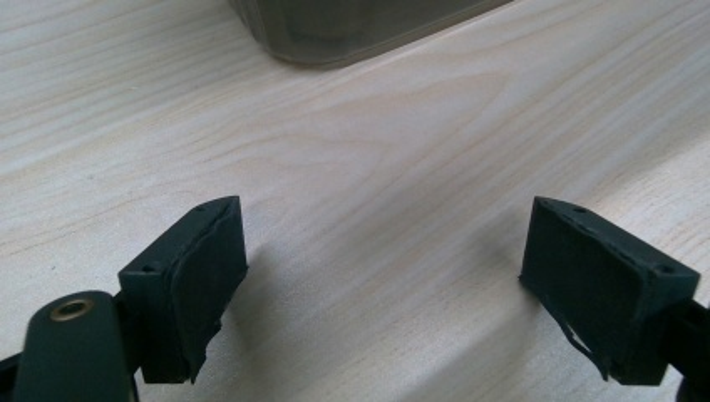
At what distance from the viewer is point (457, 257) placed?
106 millimetres

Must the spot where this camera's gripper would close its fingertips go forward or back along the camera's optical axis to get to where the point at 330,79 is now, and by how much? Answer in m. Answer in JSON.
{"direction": "forward", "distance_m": 0.024}

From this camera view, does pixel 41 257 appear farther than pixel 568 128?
No

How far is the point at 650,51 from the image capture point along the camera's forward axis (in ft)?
0.487

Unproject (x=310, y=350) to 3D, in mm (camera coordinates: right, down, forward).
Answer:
(-12, 39, 94)

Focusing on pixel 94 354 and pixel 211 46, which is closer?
pixel 94 354

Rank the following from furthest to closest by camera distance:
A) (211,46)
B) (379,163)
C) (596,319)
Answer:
(211,46) > (379,163) > (596,319)

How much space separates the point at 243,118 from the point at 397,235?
6.9 centimetres

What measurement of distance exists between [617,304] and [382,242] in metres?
0.059

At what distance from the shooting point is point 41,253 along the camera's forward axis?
105 mm

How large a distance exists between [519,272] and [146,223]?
0.112 metres

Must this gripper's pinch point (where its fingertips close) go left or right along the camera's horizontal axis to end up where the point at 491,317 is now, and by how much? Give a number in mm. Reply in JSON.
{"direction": "right", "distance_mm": 28}

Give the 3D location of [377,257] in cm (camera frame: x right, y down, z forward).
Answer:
(0.7, 1.6, 10.6)

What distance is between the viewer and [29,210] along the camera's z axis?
0.366 ft

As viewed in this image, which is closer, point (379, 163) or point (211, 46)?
point (379, 163)

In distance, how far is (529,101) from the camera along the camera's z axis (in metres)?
0.135

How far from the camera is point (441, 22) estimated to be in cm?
15.2

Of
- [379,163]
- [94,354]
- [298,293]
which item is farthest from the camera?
[379,163]

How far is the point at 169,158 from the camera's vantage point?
121mm

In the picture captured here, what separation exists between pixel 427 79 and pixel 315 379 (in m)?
0.110

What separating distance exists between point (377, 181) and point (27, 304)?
0.104 m

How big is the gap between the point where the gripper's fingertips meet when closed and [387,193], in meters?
0.010

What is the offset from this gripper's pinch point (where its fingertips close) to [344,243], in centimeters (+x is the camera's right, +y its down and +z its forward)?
(-1.3, 0.5, -0.6)

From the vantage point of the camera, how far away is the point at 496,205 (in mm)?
114

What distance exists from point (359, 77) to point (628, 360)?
116mm

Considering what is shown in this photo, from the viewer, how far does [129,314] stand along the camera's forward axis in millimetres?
61

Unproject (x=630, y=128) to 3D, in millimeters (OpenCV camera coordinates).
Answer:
(99, -26, 130)
